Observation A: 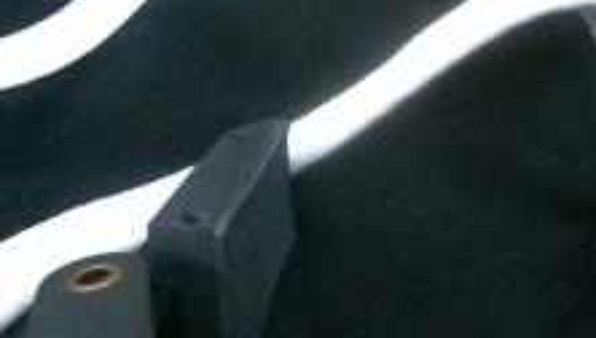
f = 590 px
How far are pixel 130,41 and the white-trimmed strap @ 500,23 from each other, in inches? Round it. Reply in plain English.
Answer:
The estimated distance from the white-trimmed strap @ 500,23 to pixel 130,41 is 3 in.
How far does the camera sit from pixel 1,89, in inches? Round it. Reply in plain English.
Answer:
The z-distance from the camera to pixel 1,89 is 6 in.
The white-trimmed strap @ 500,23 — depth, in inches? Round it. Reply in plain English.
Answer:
The distance between the camera and the white-trimmed strap @ 500,23 comes out to 4 in.
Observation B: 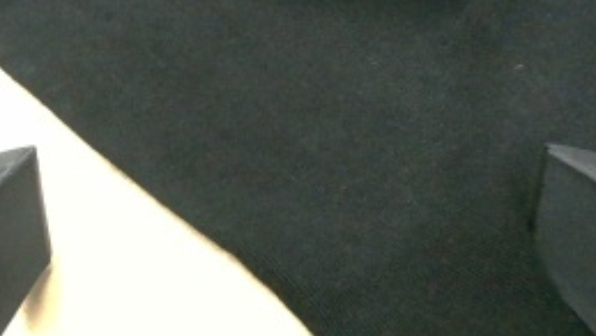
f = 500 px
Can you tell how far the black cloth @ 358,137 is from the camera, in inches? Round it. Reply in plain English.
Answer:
The distance between the camera and the black cloth @ 358,137 comes out to 4 in.
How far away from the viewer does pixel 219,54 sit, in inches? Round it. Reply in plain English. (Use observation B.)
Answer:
Relative to the camera, pixel 219,54 sits at a depth of 4 in.
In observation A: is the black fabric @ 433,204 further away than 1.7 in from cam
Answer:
yes
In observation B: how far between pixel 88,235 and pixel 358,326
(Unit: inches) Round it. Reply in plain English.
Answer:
Measured point to point, pixel 88,235 and pixel 358,326 are 2 in apart.
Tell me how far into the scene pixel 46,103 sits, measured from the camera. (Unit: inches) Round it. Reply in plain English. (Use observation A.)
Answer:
The distance between the camera and pixel 46,103 comes out to 5 in.
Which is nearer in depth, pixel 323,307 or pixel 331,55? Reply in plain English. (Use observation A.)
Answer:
Between pixel 323,307 and pixel 331,55, the one more in the foreground is pixel 323,307.
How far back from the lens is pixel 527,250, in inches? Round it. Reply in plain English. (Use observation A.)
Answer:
The estimated depth of pixel 527,250 from the camera is 4 in.
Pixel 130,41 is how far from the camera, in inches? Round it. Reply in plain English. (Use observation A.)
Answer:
From the lens, pixel 130,41 is about 6 in away.
